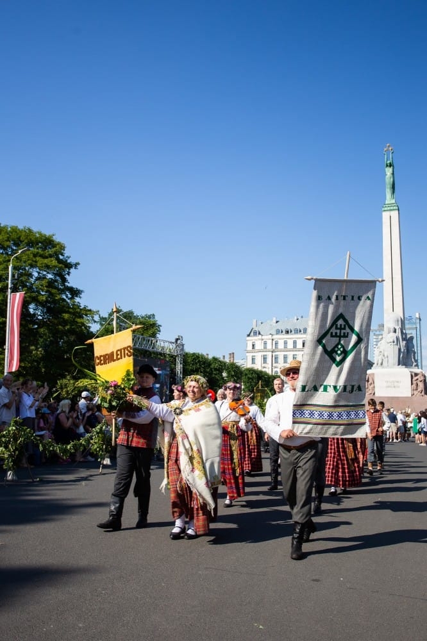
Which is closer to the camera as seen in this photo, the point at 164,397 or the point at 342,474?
the point at 342,474

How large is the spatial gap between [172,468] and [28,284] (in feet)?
102

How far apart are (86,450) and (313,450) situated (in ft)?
31.7

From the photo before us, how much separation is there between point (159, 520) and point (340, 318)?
3457 millimetres

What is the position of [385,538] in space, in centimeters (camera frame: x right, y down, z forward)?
(192, 243, 729)

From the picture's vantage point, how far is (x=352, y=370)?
6973 mm

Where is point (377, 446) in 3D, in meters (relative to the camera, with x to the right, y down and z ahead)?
(4.01, 3.07, 15.91)

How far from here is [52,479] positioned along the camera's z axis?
12.8m

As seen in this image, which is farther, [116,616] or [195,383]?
[195,383]

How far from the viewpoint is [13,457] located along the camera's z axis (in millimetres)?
11469

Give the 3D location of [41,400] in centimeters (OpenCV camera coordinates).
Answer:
(-459, 215, 1745)

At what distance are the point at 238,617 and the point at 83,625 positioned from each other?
103 cm

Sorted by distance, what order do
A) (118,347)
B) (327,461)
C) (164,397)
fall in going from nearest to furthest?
1. (118,347)
2. (327,461)
3. (164,397)

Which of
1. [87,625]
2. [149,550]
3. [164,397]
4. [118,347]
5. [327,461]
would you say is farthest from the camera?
[164,397]

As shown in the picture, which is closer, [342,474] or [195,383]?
[195,383]

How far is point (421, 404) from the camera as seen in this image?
42.3m

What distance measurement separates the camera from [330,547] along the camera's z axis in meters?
6.74

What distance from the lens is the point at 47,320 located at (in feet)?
118

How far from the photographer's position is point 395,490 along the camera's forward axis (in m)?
12.2

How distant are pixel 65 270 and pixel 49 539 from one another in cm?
3313

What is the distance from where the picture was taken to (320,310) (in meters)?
6.87

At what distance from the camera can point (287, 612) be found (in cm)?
454

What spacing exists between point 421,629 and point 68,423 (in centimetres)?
1379
